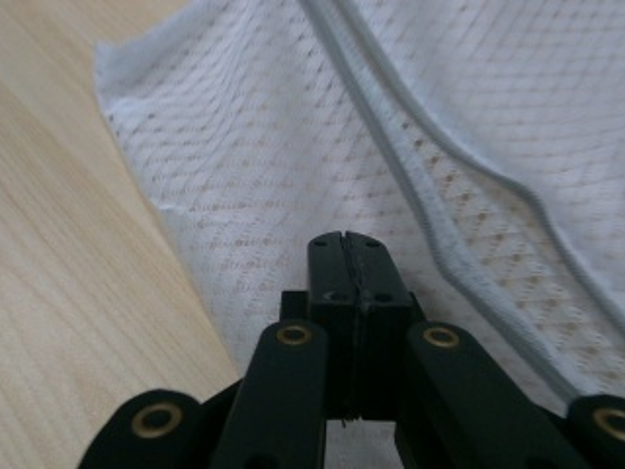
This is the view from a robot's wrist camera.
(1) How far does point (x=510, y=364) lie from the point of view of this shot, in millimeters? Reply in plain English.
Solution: The estimated depth of point (x=510, y=364) from the camera is 117 millimeters.
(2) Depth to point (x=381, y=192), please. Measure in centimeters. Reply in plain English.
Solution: From where the picture was taken, point (x=381, y=192) is about 13.2 centimeters away.
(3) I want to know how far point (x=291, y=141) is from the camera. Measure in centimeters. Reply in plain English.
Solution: From where the picture was taken, point (x=291, y=141) is about 13.6 centimeters away.
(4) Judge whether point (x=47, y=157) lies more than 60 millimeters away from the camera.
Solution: Yep
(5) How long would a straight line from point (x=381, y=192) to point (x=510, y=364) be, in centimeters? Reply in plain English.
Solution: The 3D distance between point (x=381, y=192) and point (x=510, y=364) comes to 6.0 centimeters.
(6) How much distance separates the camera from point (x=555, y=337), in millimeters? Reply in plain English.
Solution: Point (x=555, y=337) has a depth from the camera of 116 millimeters.
